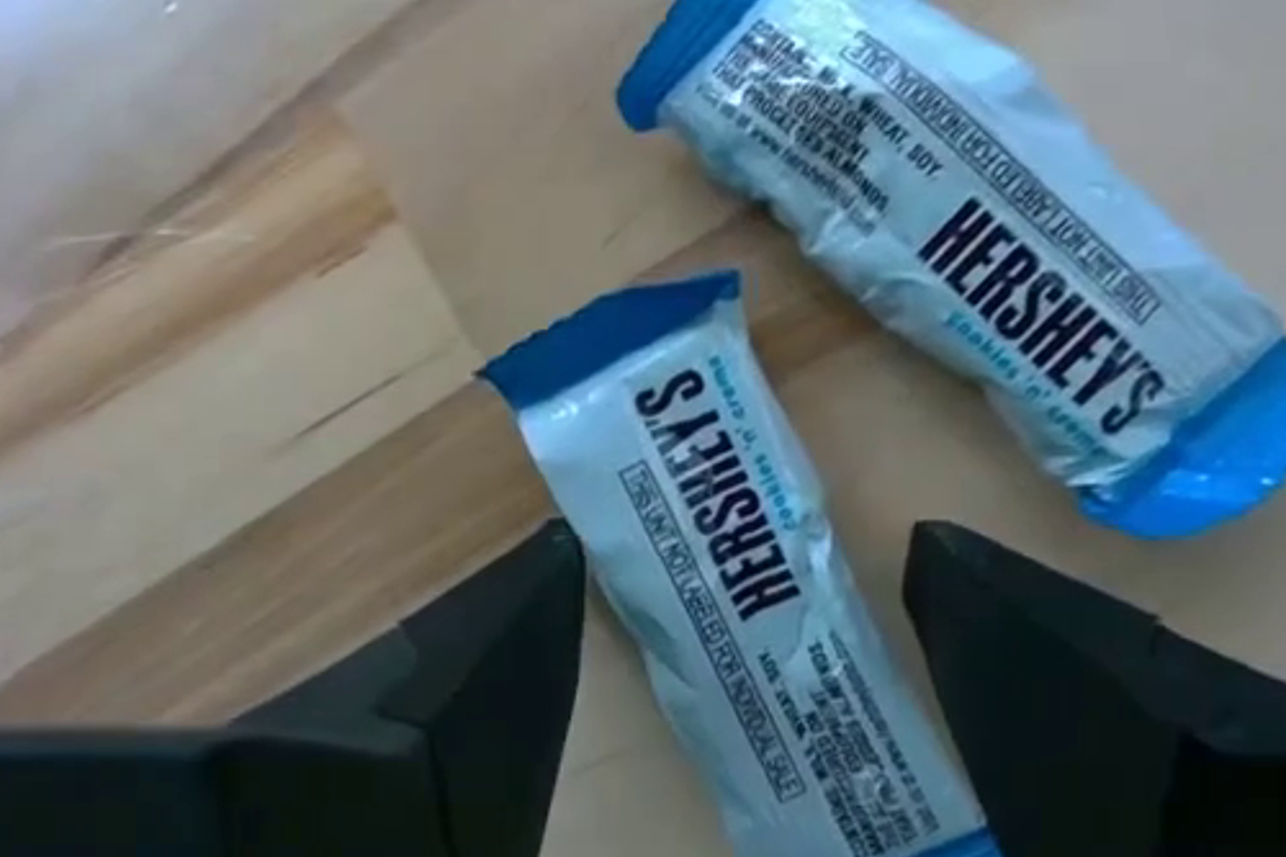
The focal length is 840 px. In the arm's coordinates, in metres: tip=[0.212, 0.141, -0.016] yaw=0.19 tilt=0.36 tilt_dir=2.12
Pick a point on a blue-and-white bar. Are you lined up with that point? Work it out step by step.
Blue-and-white bar: pixel (747, 557)
Spot straight below the gripper: (755, 554)
Gap right in the picture ≈ -0.001 m
Gap up in the picture ≈ 0.002 m
Picture right, in the arm's axes = (cos(yaw), sin(yaw)) = (cos(0.19), sin(0.19)) = (0.982, 0.189)
Picture up, in the arm's axes = (-sin(yaw), cos(yaw)) = (-0.189, 0.982)
Move = gap right × picture right + gap up × picture up = -0.001 × (0.982, 0.189) + 0.002 × (-0.189, 0.982) = (-0.001, 0.002) m
New position = tip + move = (0.212, 0.141) + (-0.001, 0.002) = (0.211, 0.143) m
Length of the move = √((-0.001)² + 0.002²) = 0.002 m
Lined up (within 0.02 m)? 0.002 < 0.02, so yes
